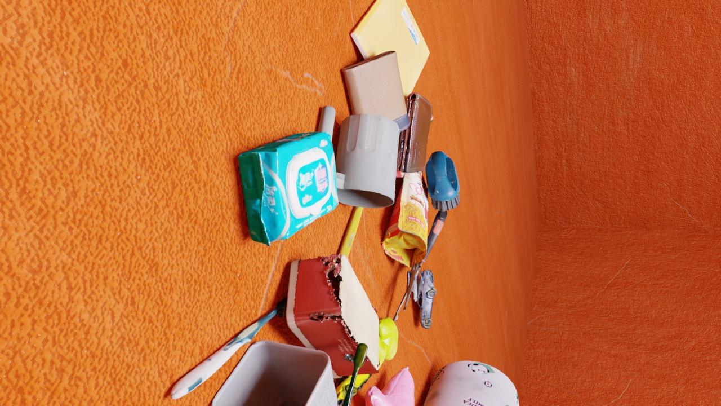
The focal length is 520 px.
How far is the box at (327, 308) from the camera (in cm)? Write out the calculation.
Edge pixels: (338, 254), (338, 376)
Physical size parallel to the image plane ≈ 14.4 cm
Size in the image = 376 - 254 = 122 px
Depth = focal length * physical size / size in the image = 520 * 14.4 / 122 = 61.4 cm
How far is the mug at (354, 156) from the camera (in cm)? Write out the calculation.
Edge pixels: (358, 114), (358, 206)
Physical size parallel to the image plane ≈ 11.8 cm
Size in the image = 206 - 114 = 92 px
Depth = focal length * physical size / size in the image = 520 * 11.8 / 92 = 66.7 cm
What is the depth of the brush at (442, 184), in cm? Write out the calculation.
Edge pixels: (438, 151), (447, 210)
Physical size parallel to the image plane ≈ 10.7 cm
Size in the image = sqrt((447 - 438)^2 + (210 - 151)^2) = 60 px
Depth = focal length * physical size / size in the image = 520 * 10.7 / 60 = 92.7 cm
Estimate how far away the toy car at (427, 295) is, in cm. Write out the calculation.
Edge pixels: (427, 269), (427, 328)
Physical size parallel to the image plane ≈ 11.4 cm
Size in the image = 328 - 269 = 59 px
Depth = focal length * physical size / size in the image = 520 * 11.4 / 59 = 100.5 cm
